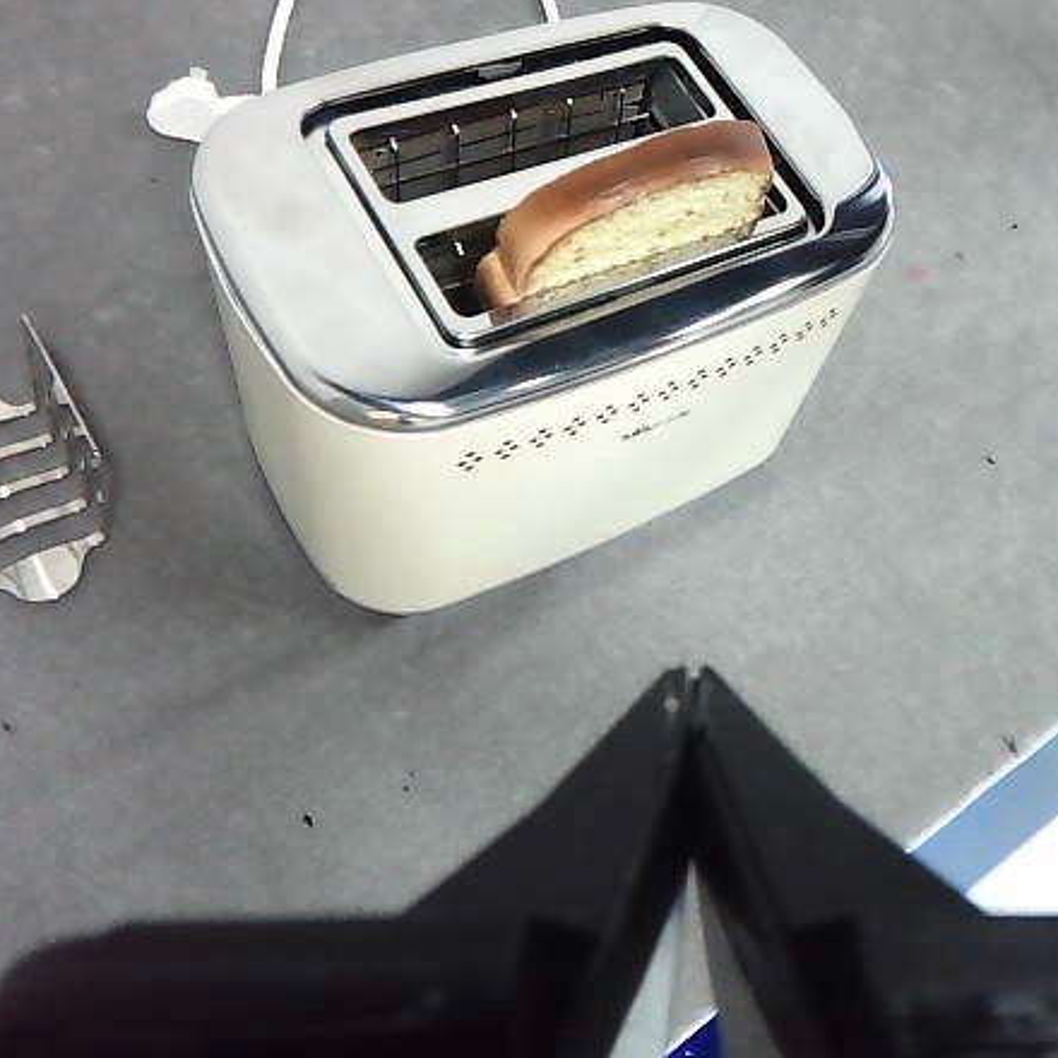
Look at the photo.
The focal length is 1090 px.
Operator: Work out how long the bread is. Measure in cm. Tell me briefly.
Robot: Probably 10.1 cm.
Operator: What's the depth of the toaster in this frame, in cm? Tell me briefly.
Robot: The depth is 35.4 cm.
